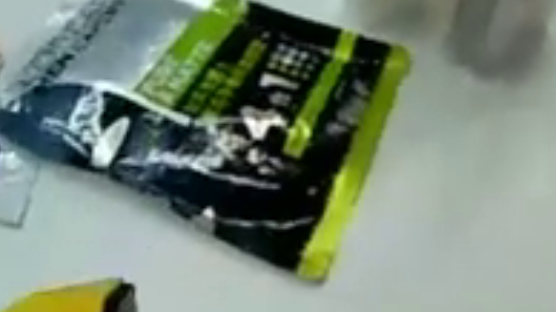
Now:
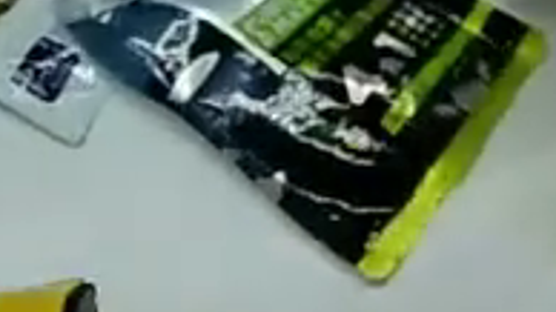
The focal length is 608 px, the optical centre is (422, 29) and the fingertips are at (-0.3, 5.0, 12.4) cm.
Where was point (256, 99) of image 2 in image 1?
[170, 150]
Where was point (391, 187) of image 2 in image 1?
[307, 201]
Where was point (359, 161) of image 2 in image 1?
[273, 185]
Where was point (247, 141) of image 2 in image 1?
[172, 188]
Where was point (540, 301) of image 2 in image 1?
[458, 270]
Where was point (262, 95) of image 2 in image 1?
[174, 146]
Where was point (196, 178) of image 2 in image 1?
[134, 229]
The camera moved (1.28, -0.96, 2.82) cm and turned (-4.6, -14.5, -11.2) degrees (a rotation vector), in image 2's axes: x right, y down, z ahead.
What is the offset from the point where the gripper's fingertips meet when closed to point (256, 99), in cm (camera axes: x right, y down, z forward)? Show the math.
Match in image 1: (170, 150)
Lens distortion: too large to triangulate
Estimated depth ≈ 19.9 cm
Right of the camera ≈ -5.6 cm
Down from the camera ≈ 2.4 cm
From the fingertips = (right, down, depth) − fingertips = (-5.6, 2.4, 19.9) − (-0.3, 5.0, 12.4) = (-5.3, -2.6, 7.5) cm
Between the fingers? no
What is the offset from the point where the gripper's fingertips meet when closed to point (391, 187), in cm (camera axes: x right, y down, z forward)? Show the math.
Match in image 1: (307, 201)
Lens distortion: small
With the camera's turn undone = (307, 201) rotated by (4.6, 14.5, 11.2) degrees = (437, 137)
Disparity in y = 137 − 187 = -50 px
Pixels from centre = 137 − 29 = 108 px
Depth = (focal length × move down − pixels from centre × move ahead) / disparity = (608 × (-0.96) − 108 × 2.82) / (-50) = (-583.68 − 304.56) / (-50) = -888.24 / (-50) = 17.8 cm
Right of the camera = (x − centre x) × depth / focal length = (391 − 422) × 17.8 / 608 = -0.9 cm
Down from the camera = (y − centre y) × depth / focal length = (187 − 29) × 17.8 / 608 = 4.6 cm
From the fingertips = (right, down, depth) − fingertips = (-0.9, 4.6, 17.8) − (-0.3, 5.0, 12.4) = (-0.6, -0.4, 5.4) cm
Between the fingers? no
